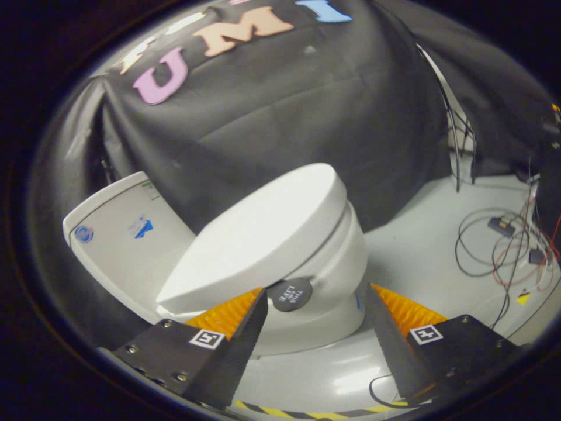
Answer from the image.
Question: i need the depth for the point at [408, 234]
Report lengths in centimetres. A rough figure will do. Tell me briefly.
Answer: The estimated depth of the point at [408, 234] from the camera is 65 cm.

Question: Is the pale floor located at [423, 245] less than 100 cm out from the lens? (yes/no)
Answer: Yes.

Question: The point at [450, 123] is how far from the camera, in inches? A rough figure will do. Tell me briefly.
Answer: The distance between the lens and the point at [450, 123] is 24 in.

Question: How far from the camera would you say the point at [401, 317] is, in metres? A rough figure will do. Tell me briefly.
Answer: From the viewpoint of this photo, the point at [401, 317] is 0.08 m away.

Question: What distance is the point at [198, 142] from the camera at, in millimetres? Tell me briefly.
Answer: In this image, the depth of the point at [198, 142] is roughly 703 mm.

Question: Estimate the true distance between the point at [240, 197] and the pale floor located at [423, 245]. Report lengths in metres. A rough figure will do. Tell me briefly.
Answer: The distance from the point at [240, 197] to the pale floor located at [423, 245] is 0.76 m.

